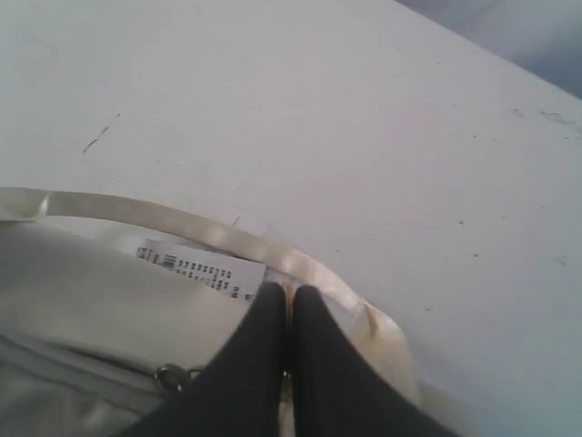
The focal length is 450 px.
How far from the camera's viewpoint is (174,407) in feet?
0.211

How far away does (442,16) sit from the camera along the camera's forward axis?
1.325ft

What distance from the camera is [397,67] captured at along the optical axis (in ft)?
1.213

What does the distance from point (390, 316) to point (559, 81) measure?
0.259 metres

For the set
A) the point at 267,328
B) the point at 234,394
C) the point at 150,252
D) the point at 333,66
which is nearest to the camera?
the point at 234,394

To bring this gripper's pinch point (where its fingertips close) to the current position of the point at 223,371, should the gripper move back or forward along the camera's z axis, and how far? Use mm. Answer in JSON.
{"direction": "back", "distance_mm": 44}

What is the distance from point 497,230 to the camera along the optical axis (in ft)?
1.057

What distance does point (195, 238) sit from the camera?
1.043 feet

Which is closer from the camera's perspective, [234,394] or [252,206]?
[234,394]

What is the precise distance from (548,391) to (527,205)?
125mm

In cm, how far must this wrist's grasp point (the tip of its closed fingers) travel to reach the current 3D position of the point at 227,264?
19.1

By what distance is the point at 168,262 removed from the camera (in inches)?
12.03

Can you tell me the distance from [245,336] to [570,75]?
0.410 metres

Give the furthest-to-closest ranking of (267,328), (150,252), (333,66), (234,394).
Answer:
(333,66), (150,252), (267,328), (234,394)

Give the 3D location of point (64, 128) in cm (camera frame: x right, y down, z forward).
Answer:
(-17.7, -5.6, 35.5)

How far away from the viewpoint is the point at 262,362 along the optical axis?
79 millimetres

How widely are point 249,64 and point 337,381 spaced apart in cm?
33.5

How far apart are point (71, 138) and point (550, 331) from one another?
372 millimetres

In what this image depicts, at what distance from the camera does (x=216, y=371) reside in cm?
7.6

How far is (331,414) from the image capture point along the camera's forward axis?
0.064 metres

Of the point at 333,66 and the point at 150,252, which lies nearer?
the point at 150,252

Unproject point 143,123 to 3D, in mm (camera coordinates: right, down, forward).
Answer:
(-116, -60, 357)

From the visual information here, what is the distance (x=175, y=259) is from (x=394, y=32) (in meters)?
0.259

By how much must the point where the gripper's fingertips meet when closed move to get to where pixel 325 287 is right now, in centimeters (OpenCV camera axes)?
(2.5, 2.9, 18.9)

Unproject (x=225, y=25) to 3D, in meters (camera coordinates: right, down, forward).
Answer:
(-0.055, -0.150, 0.388)

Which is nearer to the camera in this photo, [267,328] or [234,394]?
[234,394]

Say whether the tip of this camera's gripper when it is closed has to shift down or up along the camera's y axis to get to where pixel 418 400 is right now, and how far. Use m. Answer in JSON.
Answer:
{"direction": "down", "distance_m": 0.094}
